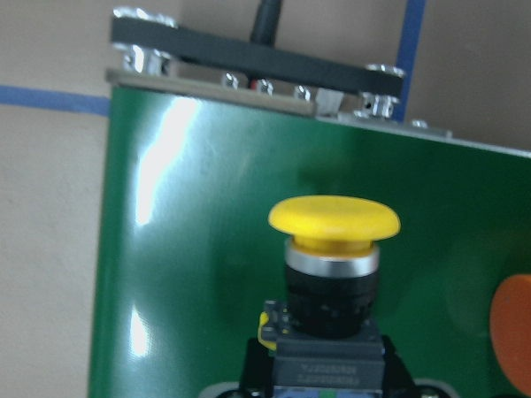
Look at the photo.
The yellow-capped button at (334,220): lateral and vertical shift needed to align the TCP?
A) right by 0.002 meters and up by 0.059 meters
B) right by 0.002 meters and down by 0.059 meters
=> A
Depth estimate for the yellow-capped button at (334,220), please.
A) 0.230 meters
B) 0.124 meters
=> B
